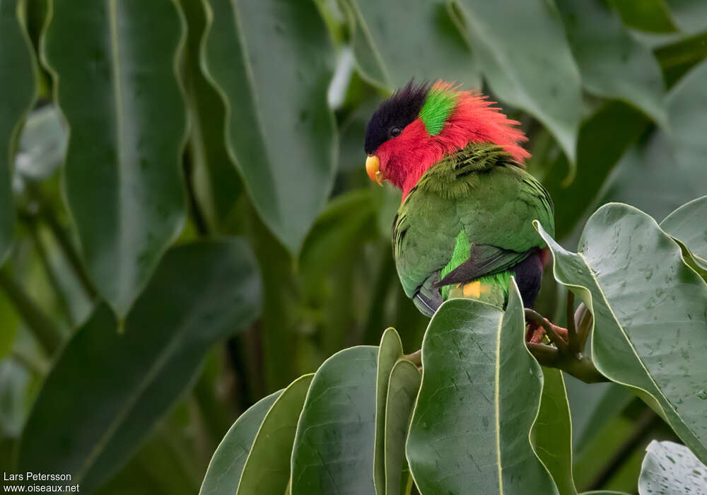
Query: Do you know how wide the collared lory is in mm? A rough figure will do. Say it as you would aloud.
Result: Seventy millimetres
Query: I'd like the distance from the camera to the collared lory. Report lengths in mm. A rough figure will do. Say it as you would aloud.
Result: Five hundred fifty-three millimetres
